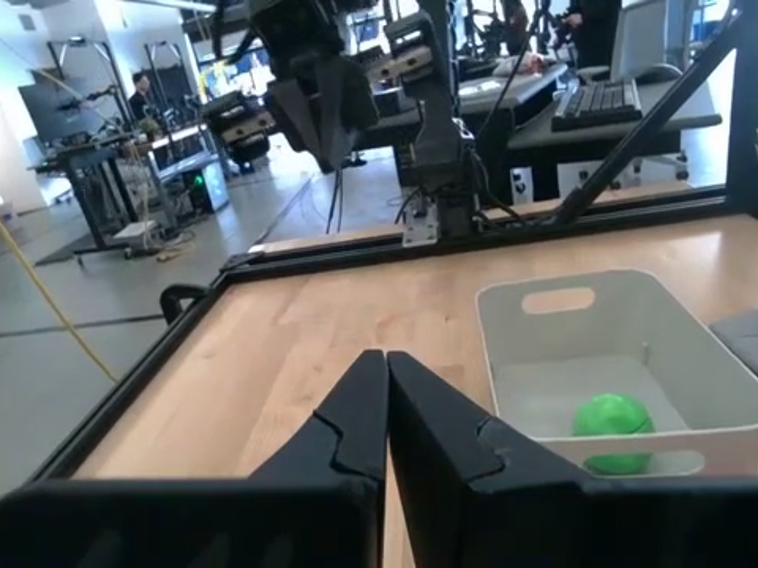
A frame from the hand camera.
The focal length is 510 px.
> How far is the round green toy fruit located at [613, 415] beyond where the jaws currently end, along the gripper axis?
The round green toy fruit located at [613, 415] is 17.2 centimeters ahead.
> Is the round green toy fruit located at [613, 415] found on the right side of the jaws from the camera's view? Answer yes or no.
Yes
